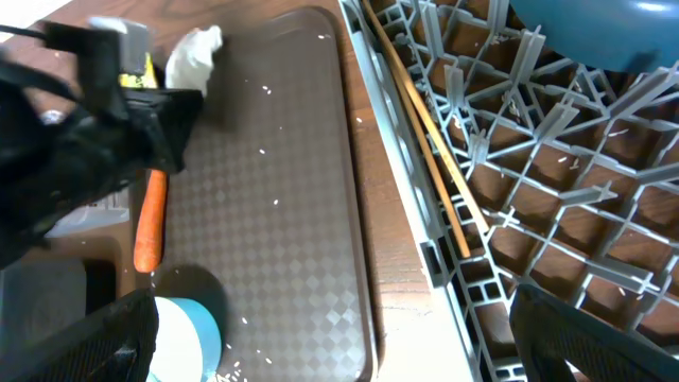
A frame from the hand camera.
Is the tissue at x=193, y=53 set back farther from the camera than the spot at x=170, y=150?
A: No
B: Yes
B
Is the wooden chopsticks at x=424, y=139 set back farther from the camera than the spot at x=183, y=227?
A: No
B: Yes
A
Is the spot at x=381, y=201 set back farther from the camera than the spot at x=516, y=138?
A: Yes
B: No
A
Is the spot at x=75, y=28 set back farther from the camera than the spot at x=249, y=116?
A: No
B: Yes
A
